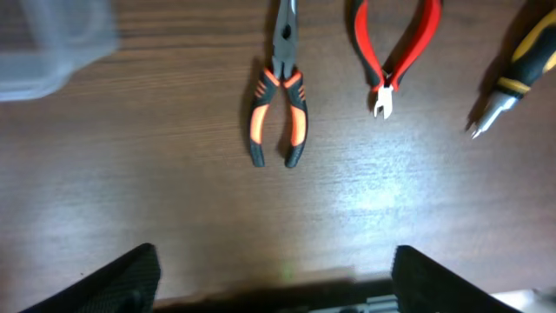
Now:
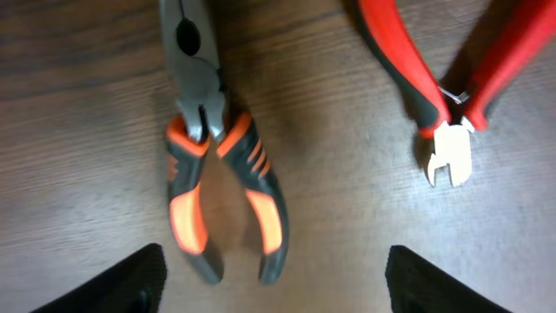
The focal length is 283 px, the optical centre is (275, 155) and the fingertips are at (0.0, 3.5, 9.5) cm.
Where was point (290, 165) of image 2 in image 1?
[311, 102]
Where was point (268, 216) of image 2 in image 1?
[300, 122]
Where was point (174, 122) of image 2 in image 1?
[267, 66]
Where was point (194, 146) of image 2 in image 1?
[275, 80]
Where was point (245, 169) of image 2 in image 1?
[296, 95]
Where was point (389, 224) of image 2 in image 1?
[353, 142]
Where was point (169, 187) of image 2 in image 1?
[254, 102]
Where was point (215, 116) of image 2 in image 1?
[288, 68]
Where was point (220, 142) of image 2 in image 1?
[287, 80]
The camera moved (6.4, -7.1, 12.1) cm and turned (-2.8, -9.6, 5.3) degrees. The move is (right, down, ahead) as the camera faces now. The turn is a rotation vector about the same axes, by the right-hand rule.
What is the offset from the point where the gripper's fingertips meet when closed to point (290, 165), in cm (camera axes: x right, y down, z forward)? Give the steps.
Match in image 1: (311, 102)
Lens distortion: small
With the camera's turn undone = (311, 102) rotated by (2.8, 9.6, -5.3) degrees = (355, 80)
Disparity in y = 80 - 165 = -85 px
Pixels from centre = 80 - 155 = -75 px
Depth = (focal length · move down - pixels from centre · move ahead) / disparity = (283 · (-7.1) - (-75) · 12.1) / (-85) = (-2009.3 - (-907.5)) / (-85) = -1101.8 / (-85) = 13.0 cm
Right of the camera = (x - centre x) · depth / focal length = (290 - 275) · 13.0 / 283 = 0.7 cm
Down from the camera = (y - centre y) · depth / focal length = (165 - 155) · 13.0 / 283 = 0.5 cm
From the fingertips = (right, down, depth) - fingertips = (0.7, 0.5, 13.0) - (0.0, 3.5, 9.5) = (0.7, -3.0, 3.5) cm
Would closing now pinch that exact spot? no
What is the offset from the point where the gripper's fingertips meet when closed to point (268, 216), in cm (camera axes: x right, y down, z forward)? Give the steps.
Match in image 1: (300, 122)
Lens distortion: small
With the camera's turn undone = (300, 122) rotated by (2.8, 9.6, -5.3) degrees = (345, 102)
Disparity in y = 102 - 216 = -114 px
Pixels from centre = 102 - 155 = -53 px
Depth = (focal length · move down - pixels from centre · move ahead) / disparity = (283 · (-7.1) - (-53) · 12.1) / (-114) = (-2009.3 - (-641.3)) / (-114) = -1368 / (-114) = 12.0 cm
Right of the camera = (x - centre x) · depth / focal length = (268 - 275) · 12.0 / 283 = -0.3 cm
Down from the camera = (y - centre y) · depth / focal length = (216 - 155) · 12.0 / 283 = 2.6 cm
From the fingertips = (right, down, depth) - fingertips = (-0.3, 2.6, 12.0) - (0.0, 3.5, 9.5) = (-0.3, -0.9, 2.5) cm
Would closing now pinch that exact spot? no
